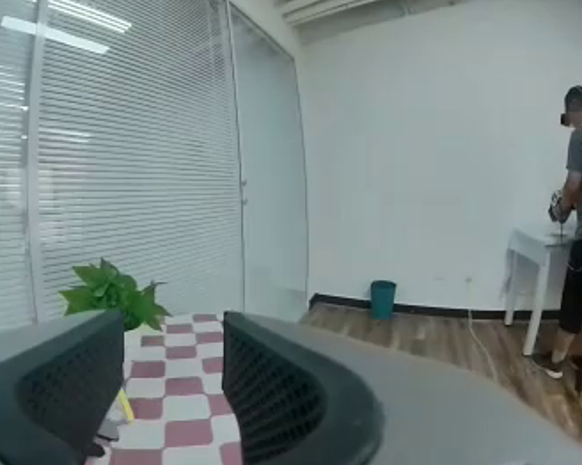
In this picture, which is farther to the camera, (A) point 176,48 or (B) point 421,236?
(B) point 421,236

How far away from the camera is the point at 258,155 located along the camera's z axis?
1.66 meters

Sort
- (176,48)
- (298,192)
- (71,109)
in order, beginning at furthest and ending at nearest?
(298,192) → (176,48) → (71,109)

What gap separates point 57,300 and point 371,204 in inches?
95.63

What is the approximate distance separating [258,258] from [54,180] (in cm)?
128.6

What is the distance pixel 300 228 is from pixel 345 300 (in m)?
0.90

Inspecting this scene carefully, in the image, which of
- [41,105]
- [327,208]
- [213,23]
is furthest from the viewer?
[327,208]

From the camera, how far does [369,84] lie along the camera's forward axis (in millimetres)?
2361

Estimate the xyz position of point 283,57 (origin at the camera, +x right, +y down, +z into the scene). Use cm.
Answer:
(2.6, -147.6, 207.1)

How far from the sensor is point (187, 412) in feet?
1.55

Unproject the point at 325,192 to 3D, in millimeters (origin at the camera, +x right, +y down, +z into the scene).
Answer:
(332, -368, 2635)

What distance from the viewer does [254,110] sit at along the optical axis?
161.2cm

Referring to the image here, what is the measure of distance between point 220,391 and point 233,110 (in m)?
1.34

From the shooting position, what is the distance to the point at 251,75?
157.1 cm

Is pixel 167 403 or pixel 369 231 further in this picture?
pixel 369 231

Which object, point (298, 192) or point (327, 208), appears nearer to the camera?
point (298, 192)

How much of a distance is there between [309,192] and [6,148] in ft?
7.96

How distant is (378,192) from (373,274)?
0.73 metres

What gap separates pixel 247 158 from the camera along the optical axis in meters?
1.55

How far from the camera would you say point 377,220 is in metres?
2.54

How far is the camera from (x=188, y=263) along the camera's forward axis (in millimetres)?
1131

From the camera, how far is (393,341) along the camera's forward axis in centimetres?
212.9

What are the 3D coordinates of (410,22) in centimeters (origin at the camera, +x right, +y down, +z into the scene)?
(126.7, -180.2, 212.5)
